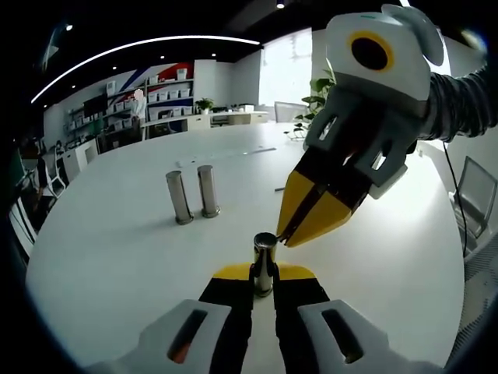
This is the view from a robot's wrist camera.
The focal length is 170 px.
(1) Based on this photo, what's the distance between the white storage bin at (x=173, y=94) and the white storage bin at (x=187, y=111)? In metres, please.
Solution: 0.733
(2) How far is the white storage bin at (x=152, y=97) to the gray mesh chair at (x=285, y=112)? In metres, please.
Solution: 4.436
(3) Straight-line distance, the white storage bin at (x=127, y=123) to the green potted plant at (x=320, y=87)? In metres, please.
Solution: 5.229
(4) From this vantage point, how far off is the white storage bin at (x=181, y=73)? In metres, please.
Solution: 3.695
